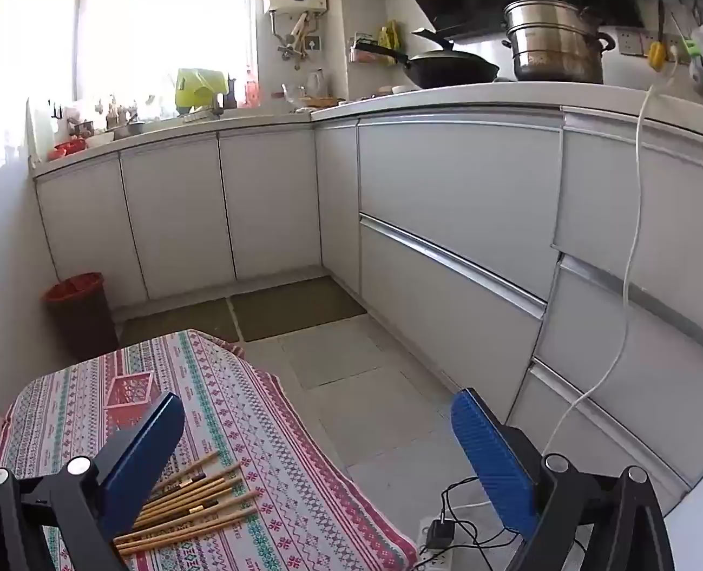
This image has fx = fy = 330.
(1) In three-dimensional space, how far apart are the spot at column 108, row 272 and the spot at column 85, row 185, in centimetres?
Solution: 38.3
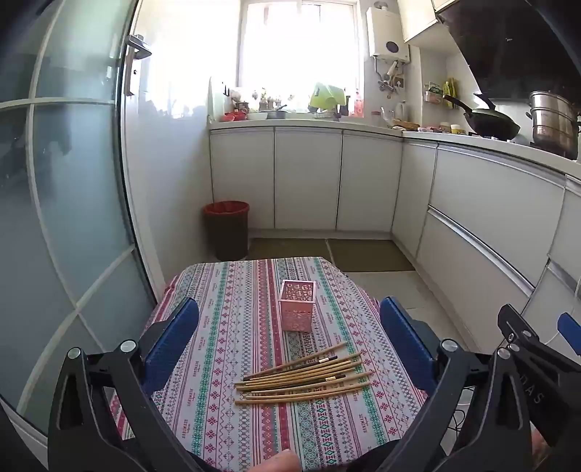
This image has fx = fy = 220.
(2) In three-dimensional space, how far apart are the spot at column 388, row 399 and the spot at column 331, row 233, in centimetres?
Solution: 123.9
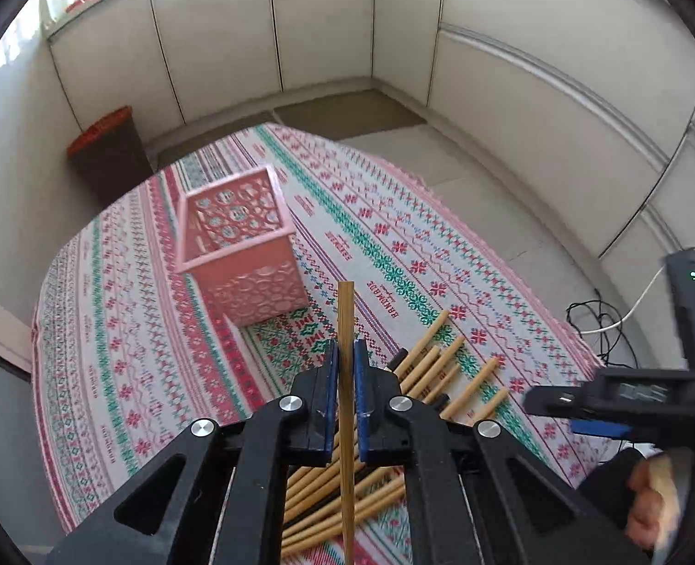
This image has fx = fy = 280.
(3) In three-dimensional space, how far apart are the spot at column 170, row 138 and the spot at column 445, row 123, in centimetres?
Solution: 105.6
